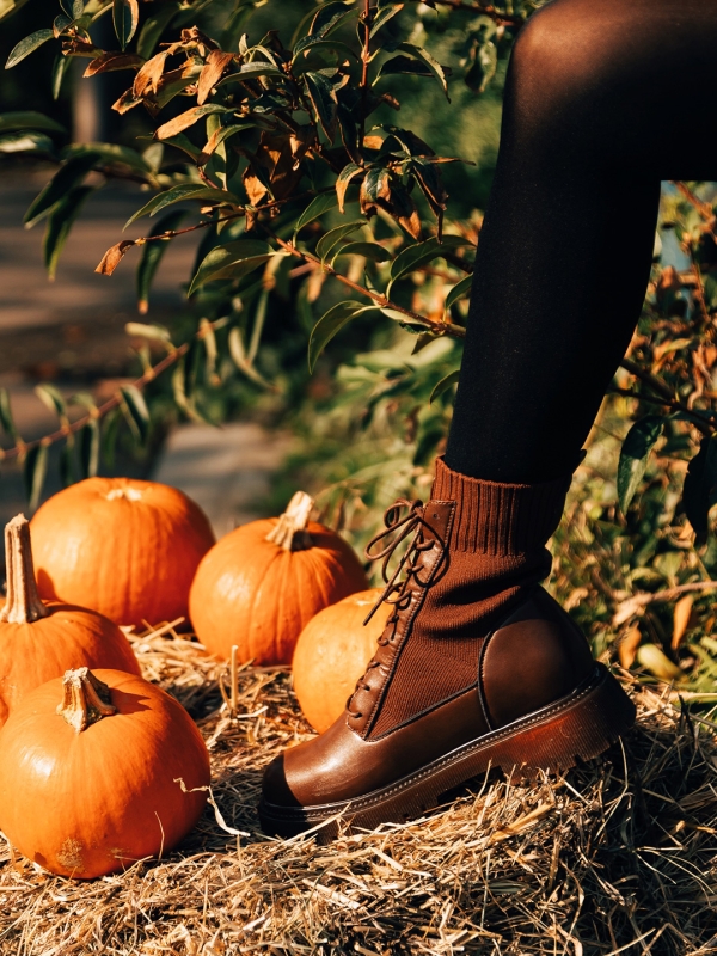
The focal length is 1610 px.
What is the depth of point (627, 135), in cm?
107.2
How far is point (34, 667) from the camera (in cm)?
128.7
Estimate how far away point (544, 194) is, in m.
1.098
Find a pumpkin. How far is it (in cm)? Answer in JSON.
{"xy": [121, 547], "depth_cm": 152.3}
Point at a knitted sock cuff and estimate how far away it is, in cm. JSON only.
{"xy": [500, 512], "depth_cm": 116.3}
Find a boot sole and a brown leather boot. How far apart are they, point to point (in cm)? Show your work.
Boot sole: pixel (471, 760), depth ≈ 120.5 cm
Brown leather boot: pixel (457, 668), depth ≈ 120.1 cm
Offset in the image plane ≈ 7.0 cm
Depth offset = 120.5 − 120.1 = 0.4 cm
Distance = √(offset in the image plane² + depth offset²) = √(7.0² + 0.4²) = 7.0 cm
